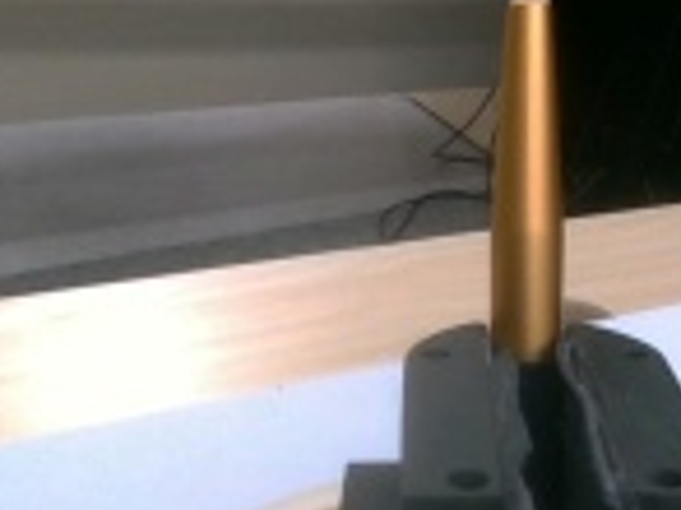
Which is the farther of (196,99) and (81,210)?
(81,210)

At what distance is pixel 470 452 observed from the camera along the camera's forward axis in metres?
0.083

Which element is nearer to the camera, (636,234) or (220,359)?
(220,359)

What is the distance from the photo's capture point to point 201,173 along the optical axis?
5.766 feet

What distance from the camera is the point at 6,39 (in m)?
1.370

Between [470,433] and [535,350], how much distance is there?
26mm

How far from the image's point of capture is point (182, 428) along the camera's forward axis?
29.9cm

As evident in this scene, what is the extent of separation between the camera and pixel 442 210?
1980 mm

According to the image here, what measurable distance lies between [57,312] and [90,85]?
1.142 meters

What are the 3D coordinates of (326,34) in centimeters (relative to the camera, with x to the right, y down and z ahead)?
(-1.7, -34.0, 161.9)

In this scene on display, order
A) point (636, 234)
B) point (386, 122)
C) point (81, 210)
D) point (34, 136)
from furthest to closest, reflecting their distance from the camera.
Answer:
point (386, 122), point (81, 210), point (34, 136), point (636, 234)

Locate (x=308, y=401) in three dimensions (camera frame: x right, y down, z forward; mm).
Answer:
(-10, 47, 319)

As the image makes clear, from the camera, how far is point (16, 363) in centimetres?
34.2

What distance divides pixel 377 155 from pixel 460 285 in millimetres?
1559

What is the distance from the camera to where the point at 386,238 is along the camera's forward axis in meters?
1.830

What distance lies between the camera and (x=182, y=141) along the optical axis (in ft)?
5.612

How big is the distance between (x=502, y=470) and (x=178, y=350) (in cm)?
29.1
